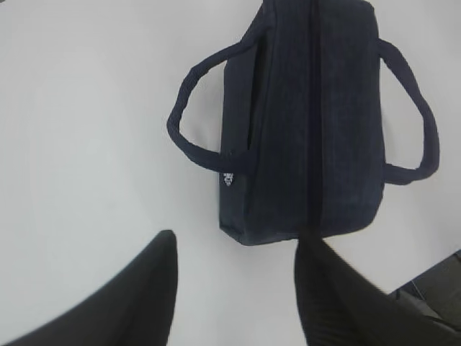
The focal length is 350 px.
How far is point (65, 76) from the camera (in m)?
0.464
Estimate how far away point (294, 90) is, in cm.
28.8
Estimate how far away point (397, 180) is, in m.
0.328
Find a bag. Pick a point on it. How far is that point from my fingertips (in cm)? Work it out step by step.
Where the fingertips would meet: pixel (238, 266), depth ≈ 12.0 cm
Bag: pixel (300, 161), depth ≈ 28.1 cm
Forward = object depth − fingertip depth = 28.1 − 12.0 = 16.1 cm
Right of the fingertips ≈ 5.2 cm
Down from the fingertips ≈ -3.5 cm
Straight-line distance = √(forward² + right² + down²) = √(16.1² + 5.2² + (-3.5)²) = 17.3 cm
